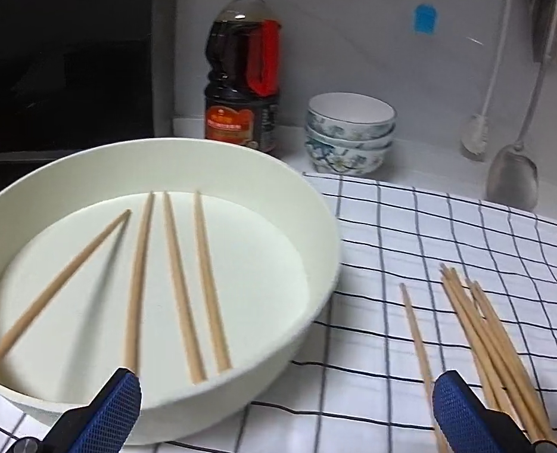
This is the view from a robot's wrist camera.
State how much farther from the camera the spot at pixel <36, 141> is than the spot at pixel <327, 133>.

68 mm

Is it the case that the spot at pixel <463, 157> lies farther from the camera than the spot at pixel <336, 5>? Return a boolean.

true

Tell me: the spot at pixel <518, 165> or the spot at pixel <63, 428>, which is nearer the camera?

the spot at pixel <63, 428>

